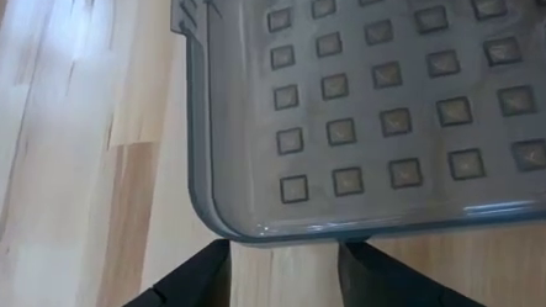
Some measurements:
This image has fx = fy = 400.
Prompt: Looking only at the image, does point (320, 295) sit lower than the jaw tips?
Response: Yes

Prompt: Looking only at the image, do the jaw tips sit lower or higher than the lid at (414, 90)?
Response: Lower

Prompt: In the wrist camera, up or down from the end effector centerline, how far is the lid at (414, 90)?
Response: Up 4.1 centimeters

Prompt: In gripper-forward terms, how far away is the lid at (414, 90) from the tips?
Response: 3.5 centimeters

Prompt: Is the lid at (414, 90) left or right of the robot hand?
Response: Right

